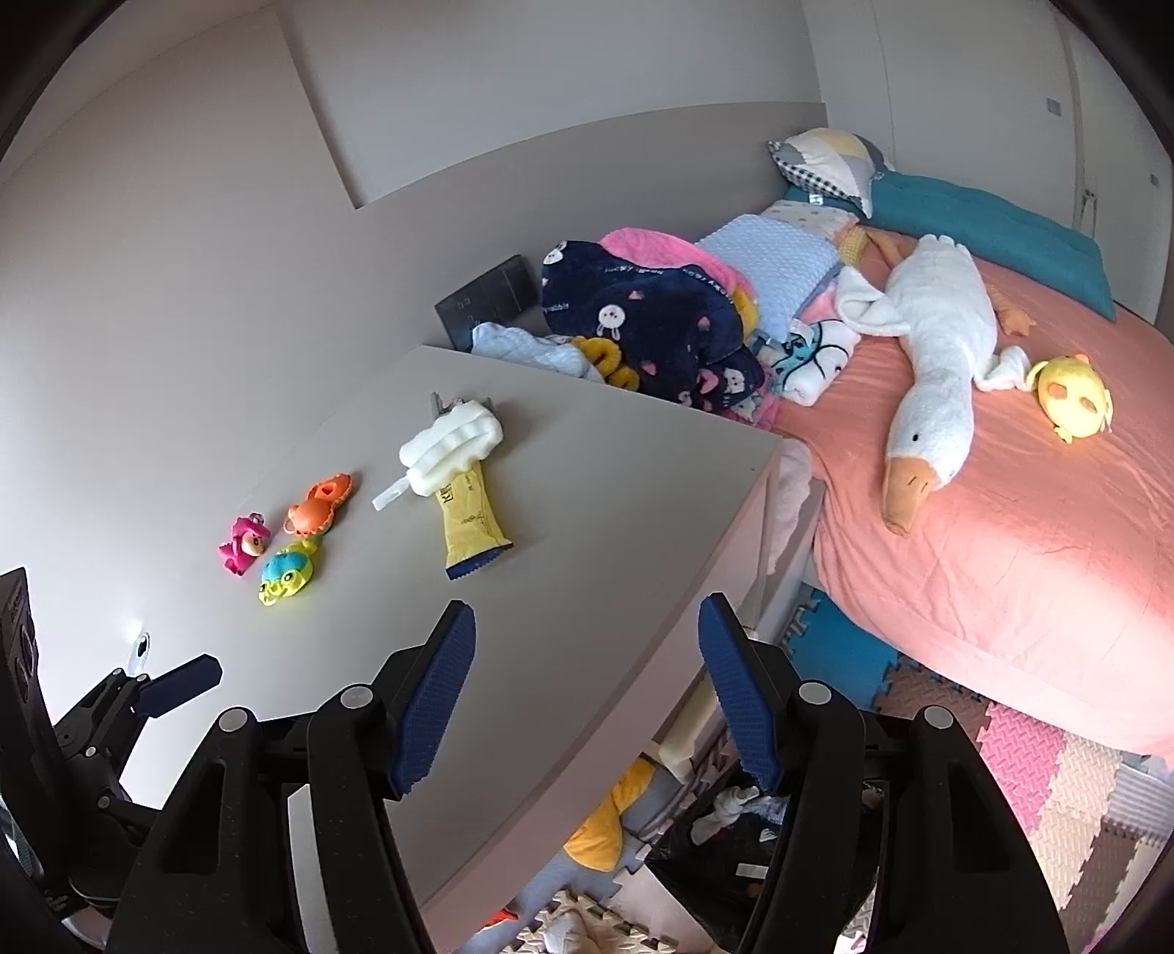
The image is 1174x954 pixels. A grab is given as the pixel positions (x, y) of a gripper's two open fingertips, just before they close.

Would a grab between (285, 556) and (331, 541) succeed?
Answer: Yes

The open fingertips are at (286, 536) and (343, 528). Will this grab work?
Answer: Yes

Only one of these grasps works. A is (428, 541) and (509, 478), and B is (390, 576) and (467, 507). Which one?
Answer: A

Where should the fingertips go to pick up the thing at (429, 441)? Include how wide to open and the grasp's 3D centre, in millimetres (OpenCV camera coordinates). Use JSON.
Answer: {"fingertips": [[434, 530], [501, 483]], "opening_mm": 61, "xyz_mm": [-87, 10, 325]}

